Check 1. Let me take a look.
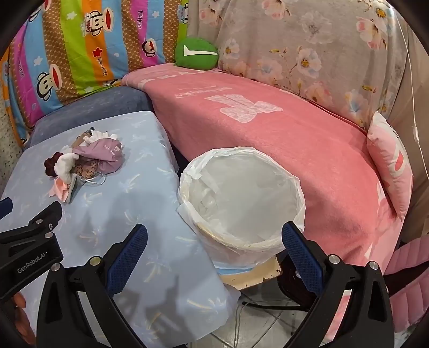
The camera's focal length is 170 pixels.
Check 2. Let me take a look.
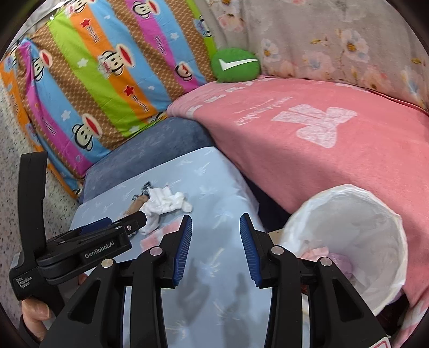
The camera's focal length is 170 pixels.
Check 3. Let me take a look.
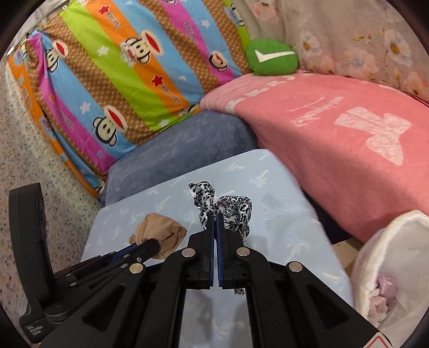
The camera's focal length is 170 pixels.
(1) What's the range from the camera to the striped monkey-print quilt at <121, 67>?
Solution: about 58.7 centimeters
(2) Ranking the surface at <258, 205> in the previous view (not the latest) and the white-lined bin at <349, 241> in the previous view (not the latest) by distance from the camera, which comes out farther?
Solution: the surface at <258, 205> in the previous view (not the latest)
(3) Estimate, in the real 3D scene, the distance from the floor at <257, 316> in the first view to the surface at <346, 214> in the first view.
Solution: about 78.5 centimeters
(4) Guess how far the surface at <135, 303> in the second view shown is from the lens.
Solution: about 4.5 centimeters
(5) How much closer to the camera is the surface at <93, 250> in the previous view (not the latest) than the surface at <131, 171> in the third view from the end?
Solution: 23.1 centimeters
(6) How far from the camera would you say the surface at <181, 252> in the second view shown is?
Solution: about 8.9 centimeters
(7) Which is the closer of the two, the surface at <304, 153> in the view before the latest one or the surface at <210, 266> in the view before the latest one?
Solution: the surface at <210, 266> in the view before the latest one
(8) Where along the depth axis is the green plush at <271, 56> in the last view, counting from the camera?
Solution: about 80.2 centimeters
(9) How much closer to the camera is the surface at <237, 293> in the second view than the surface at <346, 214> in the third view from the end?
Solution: 7.5 centimeters
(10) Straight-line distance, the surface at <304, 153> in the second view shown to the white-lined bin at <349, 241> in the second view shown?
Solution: about 24.2 centimeters
